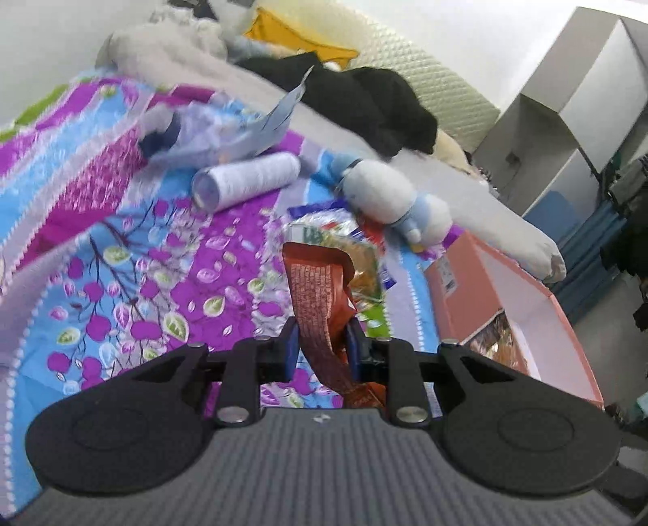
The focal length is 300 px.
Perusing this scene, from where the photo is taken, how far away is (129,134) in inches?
14.70

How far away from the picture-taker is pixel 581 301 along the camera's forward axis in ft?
5.805

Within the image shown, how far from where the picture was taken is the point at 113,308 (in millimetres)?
212

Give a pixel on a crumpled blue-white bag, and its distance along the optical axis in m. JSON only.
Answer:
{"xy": [227, 129], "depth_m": 0.423}

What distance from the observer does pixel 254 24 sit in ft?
4.271

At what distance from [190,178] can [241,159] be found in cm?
7.7

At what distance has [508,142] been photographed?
1911 millimetres

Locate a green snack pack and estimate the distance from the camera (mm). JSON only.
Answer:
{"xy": [335, 237], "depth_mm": 434}

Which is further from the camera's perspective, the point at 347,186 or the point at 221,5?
the point at 221,5

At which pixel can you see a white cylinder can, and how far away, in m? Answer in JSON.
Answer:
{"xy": [247, 180], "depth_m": 0.388}

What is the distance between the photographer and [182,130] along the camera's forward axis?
35.8 cm

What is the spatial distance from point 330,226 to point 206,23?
5.254 feet

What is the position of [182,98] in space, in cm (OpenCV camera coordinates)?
(-27.2, -30.1, 48.1)

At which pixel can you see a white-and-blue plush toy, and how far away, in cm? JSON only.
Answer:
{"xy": [397, 202], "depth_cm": 51.2}

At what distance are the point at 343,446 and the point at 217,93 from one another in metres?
0.627

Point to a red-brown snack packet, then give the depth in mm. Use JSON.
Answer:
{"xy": [319, 299], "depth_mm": 146}

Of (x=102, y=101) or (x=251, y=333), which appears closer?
(x=251, y=333)

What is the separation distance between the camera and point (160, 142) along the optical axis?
1.053ft

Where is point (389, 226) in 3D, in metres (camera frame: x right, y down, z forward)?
(0.124, -0.053, 0.567)

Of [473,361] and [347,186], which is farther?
[347,186]

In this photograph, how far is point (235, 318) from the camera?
0.910 feet

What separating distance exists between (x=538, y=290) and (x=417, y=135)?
0.629 m
